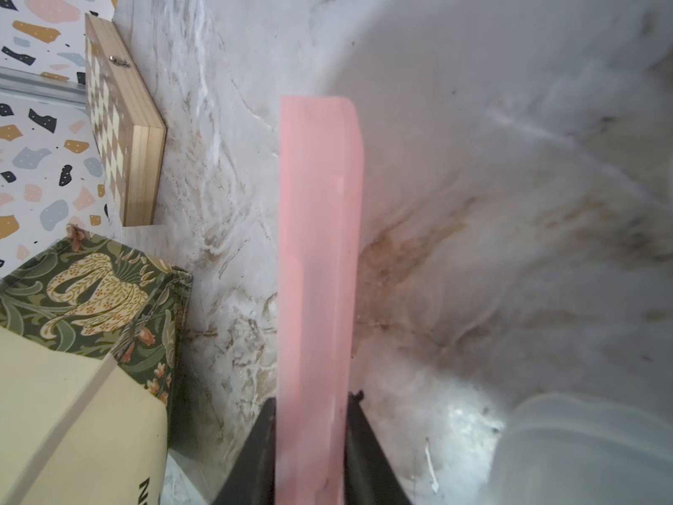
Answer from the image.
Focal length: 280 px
Prompt: Give me the range from the camera to pixel (370, 383). Measure in centimeters. Just the number.
Response: 12.8

Prompt: Quick one: depth of pixel (92, 54)? Measure in centimeters. Just the number.
Response: 31.5

Prompt: Between pixel (593, 187) and pixel (187, 460), what's closest to the camera?
Response: pixel (593, 187)

Prompt: How far into the scene is pixel (226, 51), counting from the camera? Measure in centimeters. Just the number.
Response: 17.6

Prompt: Need depth of pixel (472, 198) from the camera. Measure in centimeters. Just the number.
Response: 9.3

Prompt: Can you measure pixel (361, 354) to pixel (226, 51)? Measure in centimeters. Just the number.
Response: 19.0

